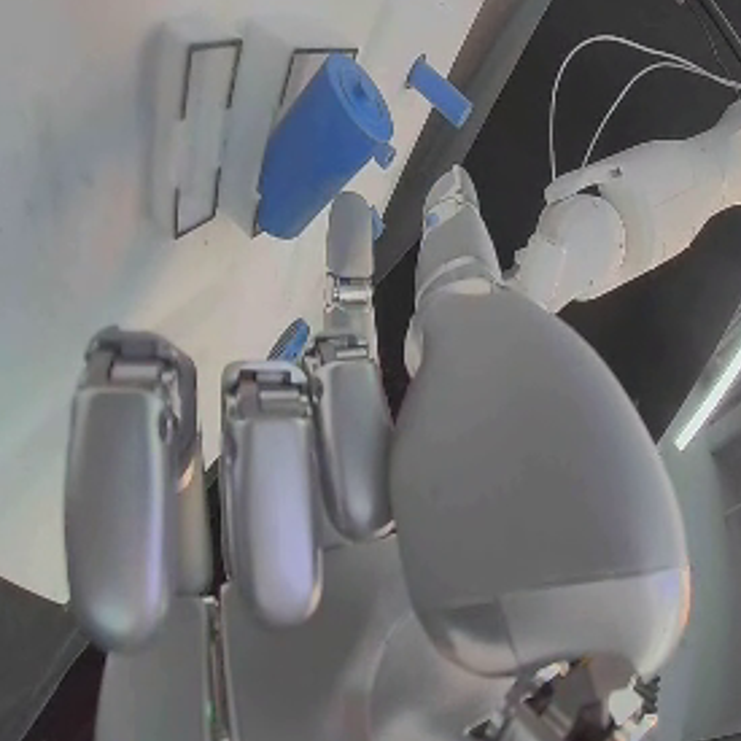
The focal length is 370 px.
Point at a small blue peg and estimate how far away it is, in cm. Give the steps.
Position in the image: (440, 87)
Endpoints: (412, 68), (467, 120)
Span in the image = √((467 − 412)² + (120 − 68)²) = 76 px
Actual span ≈ 4.5 cm
Depth = focal length × actual span ÷ span in the image = 370 × 4.5 ÷ 76 = 21.9 cm
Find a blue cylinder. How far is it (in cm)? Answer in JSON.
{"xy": [324, 144], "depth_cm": 11.8}
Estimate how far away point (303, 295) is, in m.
0.308
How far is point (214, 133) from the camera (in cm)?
10.2
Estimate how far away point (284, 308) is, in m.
0.288
